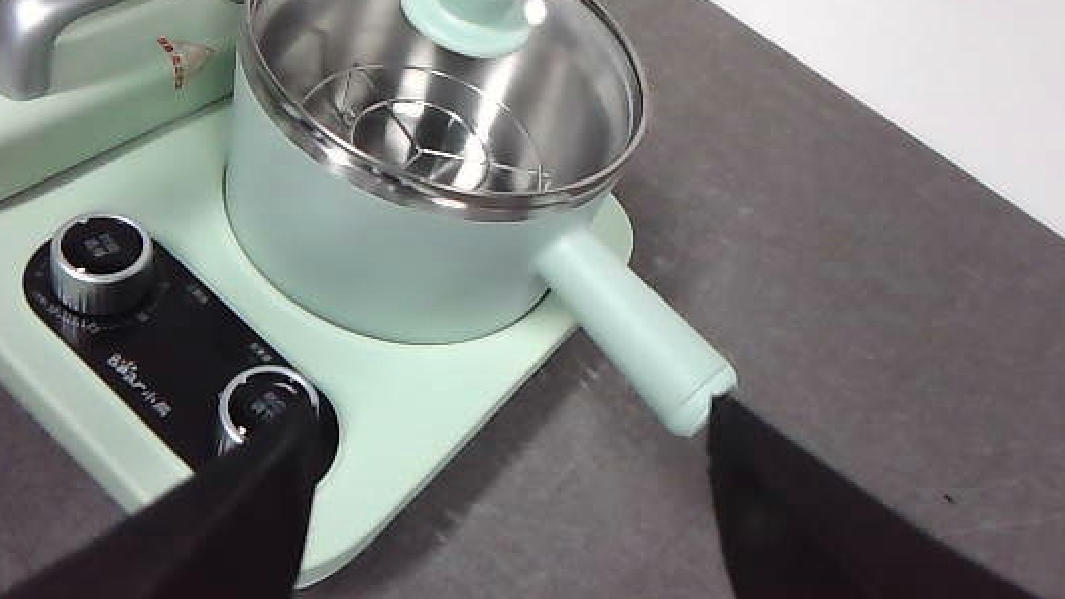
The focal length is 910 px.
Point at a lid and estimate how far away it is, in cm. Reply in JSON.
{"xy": [422, 107], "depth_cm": 40.3}
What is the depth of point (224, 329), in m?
0.34
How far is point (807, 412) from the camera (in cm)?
47.9
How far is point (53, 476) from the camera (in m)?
0.34
